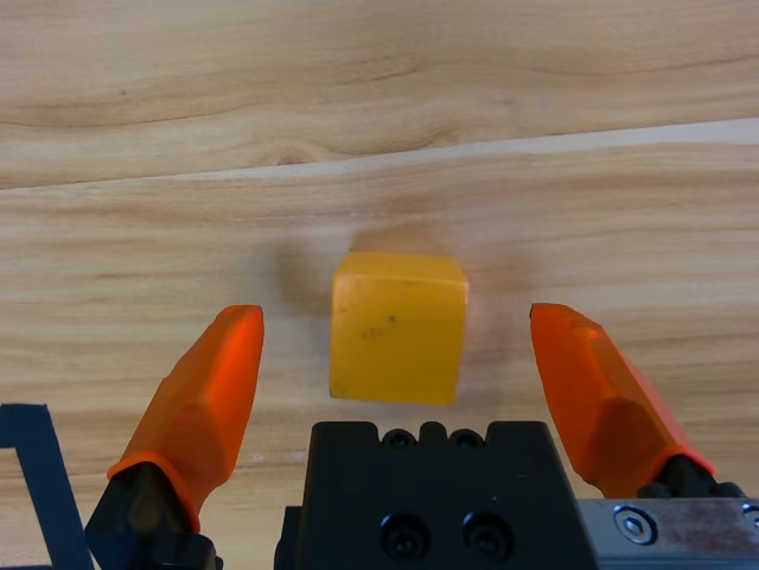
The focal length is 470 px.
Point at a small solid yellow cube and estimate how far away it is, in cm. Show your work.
Location: (397, 327)
Opposite edges: (330, 323), (464, 331)
Span in the image = √((464 − 330)² + (331 − 323)²) = 134 px
Real span ≈ 3.9 cm
Distance = focal length × real span ÷ span in the image = 470 × 3.9 ÷ 134 = 13.7 cm
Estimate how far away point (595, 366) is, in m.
0.110
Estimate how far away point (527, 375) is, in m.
0.181
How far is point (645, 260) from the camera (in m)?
0.167
